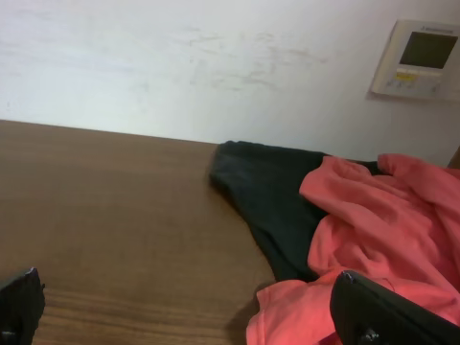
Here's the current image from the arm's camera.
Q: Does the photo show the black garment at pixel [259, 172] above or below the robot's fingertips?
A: Above
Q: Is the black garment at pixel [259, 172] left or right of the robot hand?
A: Right
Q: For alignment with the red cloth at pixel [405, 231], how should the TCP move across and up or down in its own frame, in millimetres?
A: 238 millimetres right and 128 millimetres down
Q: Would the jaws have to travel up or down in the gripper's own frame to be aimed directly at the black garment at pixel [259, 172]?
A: Down
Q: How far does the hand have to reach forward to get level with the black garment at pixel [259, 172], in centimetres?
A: Around 40 centimetres
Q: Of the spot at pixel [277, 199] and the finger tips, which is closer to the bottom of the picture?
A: The finger tips
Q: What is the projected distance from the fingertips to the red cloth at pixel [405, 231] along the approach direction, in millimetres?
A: Around 209 millimetres
